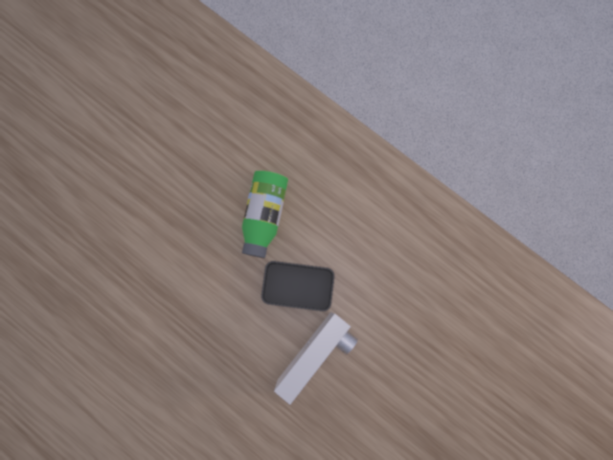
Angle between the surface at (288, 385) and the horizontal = 0°
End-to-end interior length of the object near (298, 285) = 8.3cm
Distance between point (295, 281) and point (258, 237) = 7.8cm
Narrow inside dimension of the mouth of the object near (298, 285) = 5.0cm
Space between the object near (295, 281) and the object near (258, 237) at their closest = 0.7cm
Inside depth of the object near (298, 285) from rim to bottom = 2.2cm
